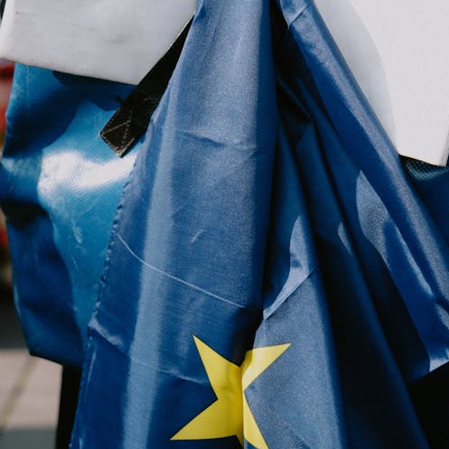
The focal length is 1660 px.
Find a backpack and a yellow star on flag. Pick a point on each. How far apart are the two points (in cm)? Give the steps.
Backpack: pixel (118, 105), depth ≈ 133.2 cm
Yellow star on flag: pixel (230, 397), depth ≈ 123.7 cm
Difference in the image plane ≈ 23.7 cm
Depth difference = 133.2 - 123.7 = 9.5 cm
Straight-line distance = √(difference in the image plane² + depth difference²) = √(23.7² + 9.5²) = 25.5 cm
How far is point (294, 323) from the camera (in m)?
1.217
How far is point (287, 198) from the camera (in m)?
1.233
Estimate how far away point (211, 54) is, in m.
1.239
